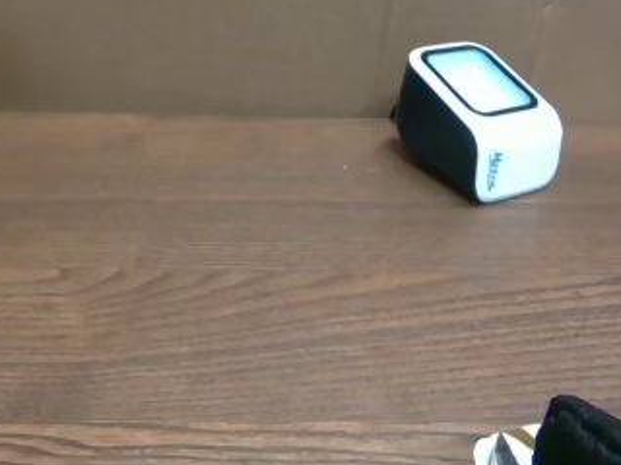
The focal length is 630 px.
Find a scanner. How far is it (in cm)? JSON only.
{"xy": [486, 121], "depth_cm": 46.4}
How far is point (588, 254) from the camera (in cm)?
42.6
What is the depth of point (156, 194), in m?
0.484
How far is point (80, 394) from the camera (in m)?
0.312
